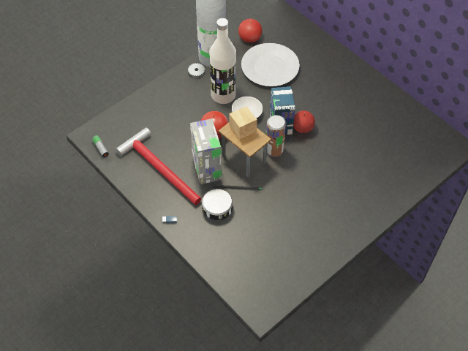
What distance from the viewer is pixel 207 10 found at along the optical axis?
2.135 meters

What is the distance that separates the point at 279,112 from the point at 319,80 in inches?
10.94

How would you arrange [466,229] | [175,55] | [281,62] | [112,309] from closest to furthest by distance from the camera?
[281,62] → [112,309] → [466,229] → [175,55]

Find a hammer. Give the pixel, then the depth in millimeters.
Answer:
[156, 163], 2090 millimeters

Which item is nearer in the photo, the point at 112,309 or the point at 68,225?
the point at 112,309

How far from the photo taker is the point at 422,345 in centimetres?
273.4

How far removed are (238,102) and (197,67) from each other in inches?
7.46

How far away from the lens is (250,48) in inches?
92.49

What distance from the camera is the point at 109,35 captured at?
3619 mm

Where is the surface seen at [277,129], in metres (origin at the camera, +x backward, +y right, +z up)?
(-2.024, 0.119, 0.125)

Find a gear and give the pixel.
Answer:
(196, 71)

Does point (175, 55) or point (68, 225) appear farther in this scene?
point (175, 55)

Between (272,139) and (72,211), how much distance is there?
128.2cm

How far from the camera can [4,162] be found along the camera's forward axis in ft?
10.472

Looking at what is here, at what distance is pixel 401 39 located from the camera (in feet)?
7.059

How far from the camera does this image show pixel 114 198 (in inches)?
121.69

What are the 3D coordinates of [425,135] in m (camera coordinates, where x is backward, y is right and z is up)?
(-2.178, 0.562, 0.117)

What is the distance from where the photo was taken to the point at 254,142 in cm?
202.3

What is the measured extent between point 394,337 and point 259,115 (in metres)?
1.093
